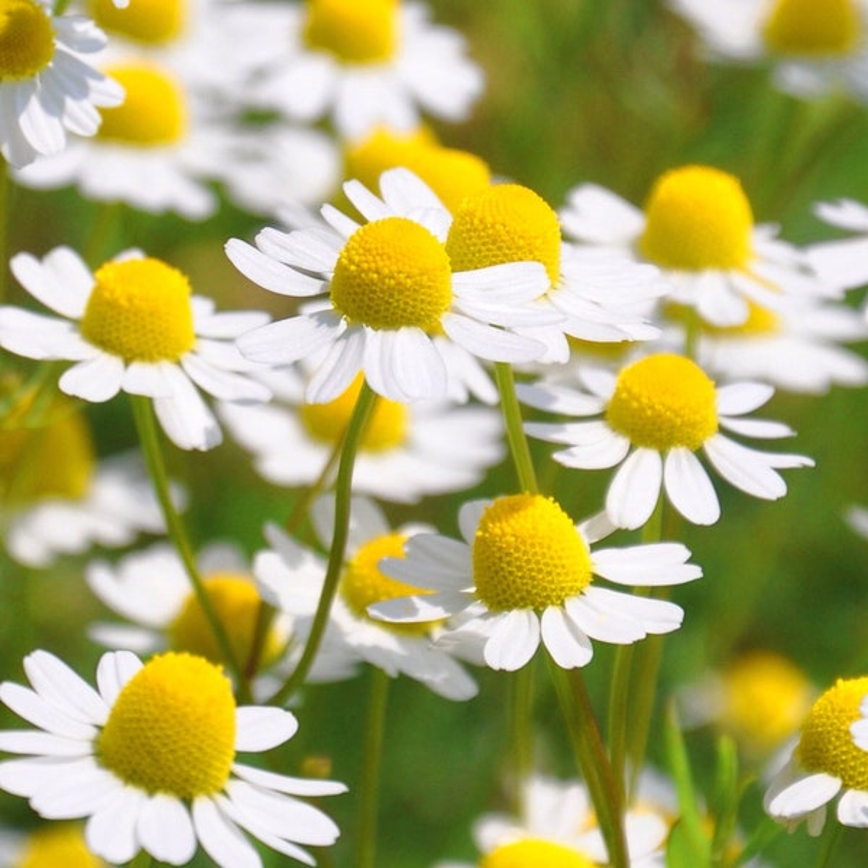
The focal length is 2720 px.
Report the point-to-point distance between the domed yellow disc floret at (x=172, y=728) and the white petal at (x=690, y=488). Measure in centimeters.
4.1 centimetres
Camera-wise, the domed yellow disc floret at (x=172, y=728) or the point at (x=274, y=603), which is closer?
the domed yellow disc floret at (x=172, y=728)
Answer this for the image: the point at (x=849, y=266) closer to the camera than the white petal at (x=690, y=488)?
no
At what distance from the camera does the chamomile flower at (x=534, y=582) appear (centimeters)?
17.6 centimetres
